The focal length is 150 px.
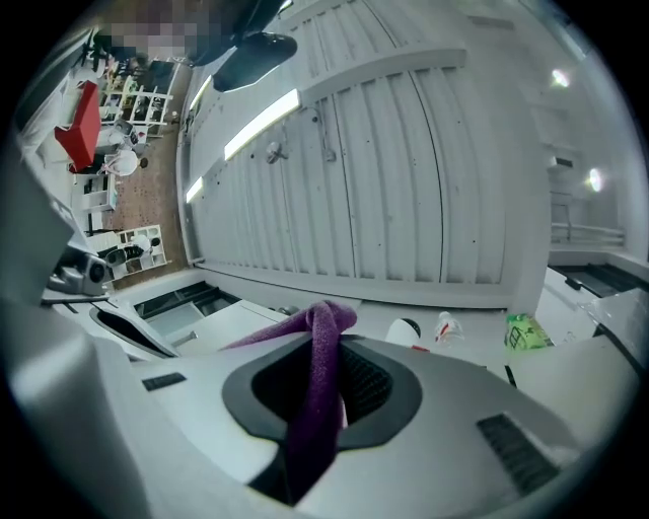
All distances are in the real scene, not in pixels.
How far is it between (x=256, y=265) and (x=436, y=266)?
7.226 ft

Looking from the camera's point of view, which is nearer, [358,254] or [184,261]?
[358,254]

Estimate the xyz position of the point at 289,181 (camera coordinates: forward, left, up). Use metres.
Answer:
(1.524, 0.391, 0.808)

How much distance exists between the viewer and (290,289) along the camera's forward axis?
152.0cm

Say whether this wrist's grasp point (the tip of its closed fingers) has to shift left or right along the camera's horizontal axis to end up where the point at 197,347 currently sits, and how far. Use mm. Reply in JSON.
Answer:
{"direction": "left", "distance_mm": 250}

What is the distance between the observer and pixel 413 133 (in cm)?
86.5

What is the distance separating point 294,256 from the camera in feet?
5.66

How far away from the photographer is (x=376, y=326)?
885mm

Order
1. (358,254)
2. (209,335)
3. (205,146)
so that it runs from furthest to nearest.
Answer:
1. (205,146)
2. (358,254)
3. (209,335)

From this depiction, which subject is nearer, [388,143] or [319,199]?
[388,143]

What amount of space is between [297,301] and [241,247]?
1.43m

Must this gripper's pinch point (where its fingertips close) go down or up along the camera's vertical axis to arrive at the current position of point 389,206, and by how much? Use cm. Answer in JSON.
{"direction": "up", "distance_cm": 45.0}

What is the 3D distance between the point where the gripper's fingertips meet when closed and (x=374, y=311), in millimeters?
1062

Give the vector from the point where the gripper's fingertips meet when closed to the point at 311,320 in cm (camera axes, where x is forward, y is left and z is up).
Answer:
(0.0, 0.3, 0.7)

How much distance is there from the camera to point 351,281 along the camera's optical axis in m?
1.35

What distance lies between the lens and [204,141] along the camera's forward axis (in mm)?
2175

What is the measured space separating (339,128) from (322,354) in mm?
1591

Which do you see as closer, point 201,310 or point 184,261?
point 201,310

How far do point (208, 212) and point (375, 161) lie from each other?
3285 mm

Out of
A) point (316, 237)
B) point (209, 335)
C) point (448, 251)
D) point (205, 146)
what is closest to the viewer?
point (209, 335)

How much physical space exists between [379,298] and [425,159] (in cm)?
109.9

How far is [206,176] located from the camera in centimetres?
227.6

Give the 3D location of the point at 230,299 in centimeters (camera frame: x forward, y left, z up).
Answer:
(220.1, 154.1, -68.7)

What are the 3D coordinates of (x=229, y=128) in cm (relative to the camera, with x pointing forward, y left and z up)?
(169.2, 147.1, 197.4)

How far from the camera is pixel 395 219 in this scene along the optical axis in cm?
111.4

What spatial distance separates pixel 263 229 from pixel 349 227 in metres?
1.19

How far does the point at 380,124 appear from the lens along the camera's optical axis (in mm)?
953
